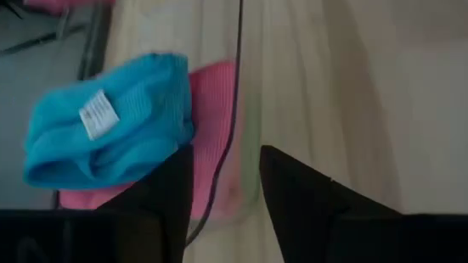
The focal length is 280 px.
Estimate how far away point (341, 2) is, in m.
0.23
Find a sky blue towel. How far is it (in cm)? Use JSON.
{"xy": [108, 131], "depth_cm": 15.5}
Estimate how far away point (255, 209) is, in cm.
20.5
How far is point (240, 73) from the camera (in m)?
0.25
